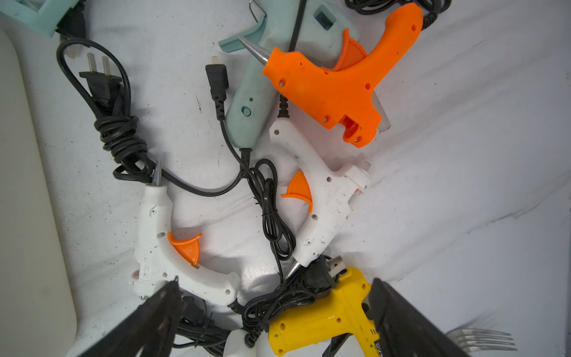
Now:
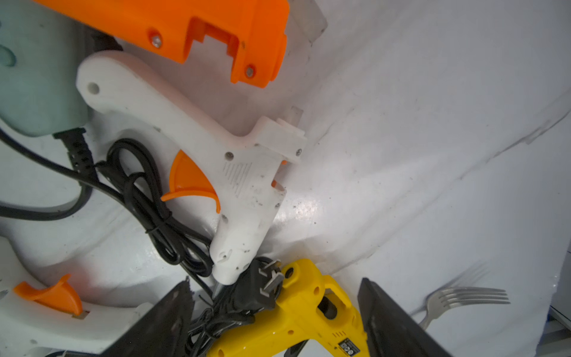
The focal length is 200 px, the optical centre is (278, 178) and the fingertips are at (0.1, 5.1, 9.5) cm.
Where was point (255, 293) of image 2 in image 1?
[326, 273]
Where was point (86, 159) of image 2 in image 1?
[246, 164]
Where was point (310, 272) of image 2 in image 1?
[359, 273]
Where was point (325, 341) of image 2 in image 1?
[364, 336]
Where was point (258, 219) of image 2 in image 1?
[335, 222]
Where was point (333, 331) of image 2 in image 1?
[371, 327]
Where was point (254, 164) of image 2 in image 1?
[341, 187]
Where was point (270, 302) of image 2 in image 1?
[334, 283]
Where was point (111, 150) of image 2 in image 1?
[259, 163]
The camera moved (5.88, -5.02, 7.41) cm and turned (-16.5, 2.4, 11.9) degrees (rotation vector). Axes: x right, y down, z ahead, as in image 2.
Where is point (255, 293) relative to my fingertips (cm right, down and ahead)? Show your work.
Same point in image 1: (326, 273)
Lens distortion: small
Corrected for the turn = (326, 273) rotated by (16.5, -2.4, -11.9) degrees = (325, 199)
Parallax in y = 199 - 293 = -94 px
Pixels from centre = 199 - 178 = 21 px
Depth = (focal length × move down - pixels from centre × move ahead) / parallax = (200 × (-5.02) - 21 × 7.41) / (-94) = (-1004 - 155.61) / (-94) = -1159.61 / (-94) = 12.3 cm
Right of the camera ≈ -1.4 cm
Down from the camera ≈ 6.6 cm
Offset = (right, down, depth) - fingertips = (-1.4, 6.6, 12.3) - (0.1, 5.1, 9.5) = (-1.5, 1.5, 2.8) cm
If I closed now, would that point be between the fingertips? no
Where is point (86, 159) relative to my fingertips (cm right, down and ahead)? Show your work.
Same point in image 1: (246, 164)
Lens distortion: small
Corrected for the turn = (246, 164) rotated by (16.5, -2.4, -11.9) degrees = (227, 112)
Parallax in x = 227 - 86 = 141 px
Pixels from centre = 227 - 278 = -51 px
Depth = (focal length × move right - pixels from centre × move ahead) / parallax = (200 × 5.88 - (-51) × 7.41) / 141 = (1176 - (-377.91)) / 141 = 1553.91 / 141 = 11.0 cm
Right of the camera = (x - centre x) × depth / focal length = (86 - 278) × 11.0 / 200 = -10.6 cm
Down from the camera = (y - centre y) × depth / focal length = (159 - 178) × 11.0 / 200 = -1.0 cm
Offset = (right, down, depth) - fingertips = (-10.6, -1.0, 11.0) - (0.1, 5.1, 9.5) = (-10.7, -6.1, 1.5) cm
If I closed now, would that point be between the fingertips? no
